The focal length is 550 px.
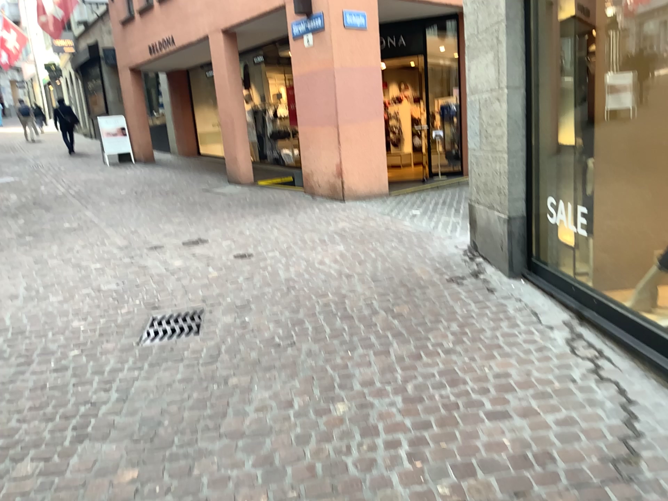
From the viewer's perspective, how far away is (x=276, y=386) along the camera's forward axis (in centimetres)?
284

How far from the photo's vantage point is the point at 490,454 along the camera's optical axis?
215 centimetres

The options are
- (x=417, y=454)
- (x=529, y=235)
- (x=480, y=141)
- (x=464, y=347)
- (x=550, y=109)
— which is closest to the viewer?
(x=417, y=454)

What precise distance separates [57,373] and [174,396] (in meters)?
0.85

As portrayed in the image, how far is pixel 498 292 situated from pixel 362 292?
0.96 m

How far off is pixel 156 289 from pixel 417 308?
220 cm

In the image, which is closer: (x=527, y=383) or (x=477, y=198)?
(x=527, y=383)

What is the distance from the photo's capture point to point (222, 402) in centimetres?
273

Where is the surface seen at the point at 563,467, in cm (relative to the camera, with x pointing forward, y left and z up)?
(205, -87, -80)

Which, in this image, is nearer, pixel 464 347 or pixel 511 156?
pixel 464 347

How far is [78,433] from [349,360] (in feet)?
4.54

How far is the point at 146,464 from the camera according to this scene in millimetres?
2295

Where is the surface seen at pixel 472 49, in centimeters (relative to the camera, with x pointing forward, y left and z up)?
(449, -117, 163)

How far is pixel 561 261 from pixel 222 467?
2817 millimetres

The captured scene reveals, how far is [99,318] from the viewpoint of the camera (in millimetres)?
4012

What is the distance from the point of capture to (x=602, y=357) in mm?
2803

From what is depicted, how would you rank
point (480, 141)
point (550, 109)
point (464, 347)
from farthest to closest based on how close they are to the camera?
point (480, 141), point (550, 109), point (464, 347)

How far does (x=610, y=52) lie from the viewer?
381cm

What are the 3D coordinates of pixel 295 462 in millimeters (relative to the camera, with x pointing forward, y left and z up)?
(2229, 134, -849)

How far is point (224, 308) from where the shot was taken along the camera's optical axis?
13.3 ft

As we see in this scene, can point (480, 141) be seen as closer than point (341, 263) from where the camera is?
Yes

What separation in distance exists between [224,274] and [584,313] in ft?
9.48

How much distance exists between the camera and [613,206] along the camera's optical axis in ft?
13.3
